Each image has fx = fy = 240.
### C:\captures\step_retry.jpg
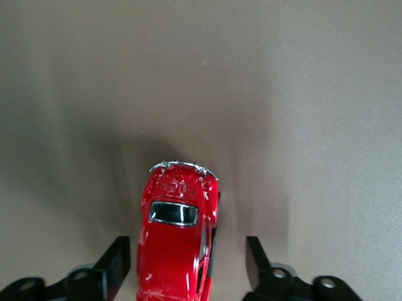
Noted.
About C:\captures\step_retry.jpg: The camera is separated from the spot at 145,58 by 14 centimetres.
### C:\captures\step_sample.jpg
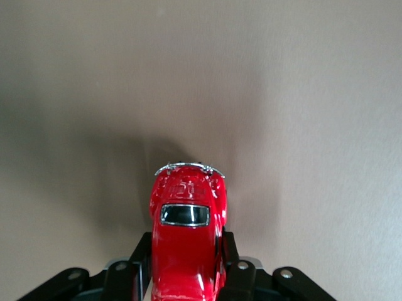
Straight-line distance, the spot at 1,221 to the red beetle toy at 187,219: 14 centimetres.
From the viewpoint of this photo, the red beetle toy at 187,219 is 13 centimetres away.
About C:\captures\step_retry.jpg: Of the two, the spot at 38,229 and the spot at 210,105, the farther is the spot at 38,229.
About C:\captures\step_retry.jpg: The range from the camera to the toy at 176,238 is 12 centimetres.
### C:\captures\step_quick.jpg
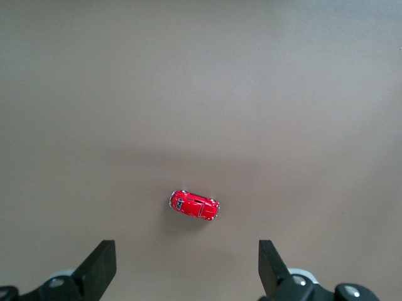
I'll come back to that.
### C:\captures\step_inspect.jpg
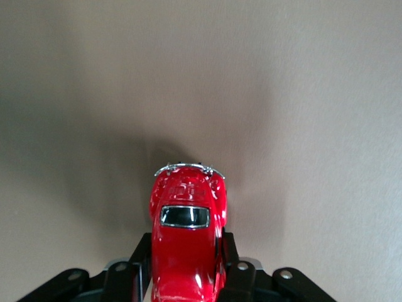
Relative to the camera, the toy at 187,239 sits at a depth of 12 centimetres.
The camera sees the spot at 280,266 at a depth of 16 centimetres.
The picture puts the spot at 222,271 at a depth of 13 centimetres.
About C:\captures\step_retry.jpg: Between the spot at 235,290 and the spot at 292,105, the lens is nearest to the spot at 292,105.
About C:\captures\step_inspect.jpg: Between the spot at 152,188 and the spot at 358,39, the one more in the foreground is the spot at 358,39.
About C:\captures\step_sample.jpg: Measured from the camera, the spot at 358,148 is 14 centimetres away.
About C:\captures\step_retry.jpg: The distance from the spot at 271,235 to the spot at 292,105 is 8 centimetres.
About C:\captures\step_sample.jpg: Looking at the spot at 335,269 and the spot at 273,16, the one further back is the spot at 335,269.
